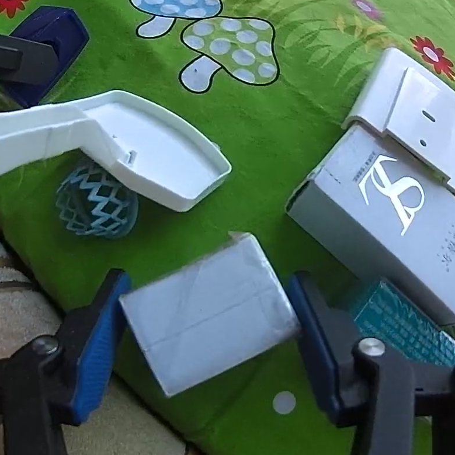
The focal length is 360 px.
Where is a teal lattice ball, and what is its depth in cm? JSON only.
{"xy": [95, 201], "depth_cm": 12.2}
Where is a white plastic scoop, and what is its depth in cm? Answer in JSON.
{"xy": [87, 148], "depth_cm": 10.1}
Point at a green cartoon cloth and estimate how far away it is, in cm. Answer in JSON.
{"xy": [321, 13], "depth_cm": 20.4}
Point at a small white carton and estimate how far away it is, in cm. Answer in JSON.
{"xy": [205, 314], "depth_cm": 9.6}
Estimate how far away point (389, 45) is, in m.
0.20
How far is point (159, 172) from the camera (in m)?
0.13
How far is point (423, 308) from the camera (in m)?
0.11
